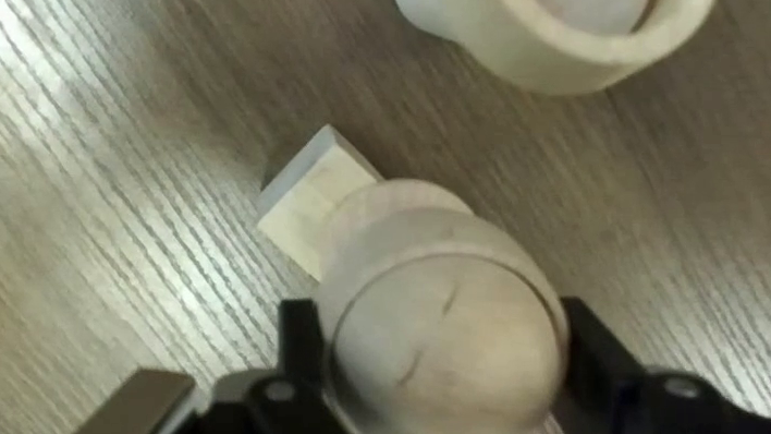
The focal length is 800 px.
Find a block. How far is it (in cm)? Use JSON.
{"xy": [315, 203], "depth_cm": 20.4}
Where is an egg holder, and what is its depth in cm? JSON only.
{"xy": [450, 356], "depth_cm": 14.3}
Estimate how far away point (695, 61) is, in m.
0.221
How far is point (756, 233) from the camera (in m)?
0.240
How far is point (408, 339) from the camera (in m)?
0.145
